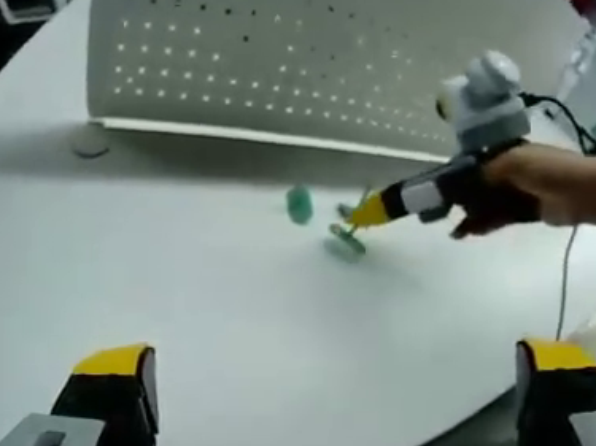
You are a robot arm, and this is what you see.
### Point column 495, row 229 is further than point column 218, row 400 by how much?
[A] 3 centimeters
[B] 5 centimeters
[B]

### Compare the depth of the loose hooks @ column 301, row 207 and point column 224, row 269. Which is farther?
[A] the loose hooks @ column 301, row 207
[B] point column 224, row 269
[A]

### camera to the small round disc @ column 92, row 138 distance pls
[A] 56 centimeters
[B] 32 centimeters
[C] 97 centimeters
[B]

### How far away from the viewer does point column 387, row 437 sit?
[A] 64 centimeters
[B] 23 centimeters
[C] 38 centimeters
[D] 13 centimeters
[B]

